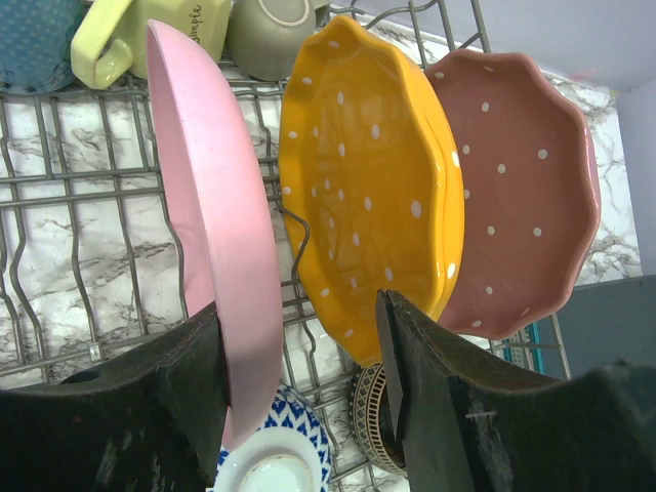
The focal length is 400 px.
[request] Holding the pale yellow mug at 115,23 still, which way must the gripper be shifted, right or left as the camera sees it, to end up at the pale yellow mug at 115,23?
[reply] left
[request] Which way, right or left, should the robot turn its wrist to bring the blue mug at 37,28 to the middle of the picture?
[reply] left
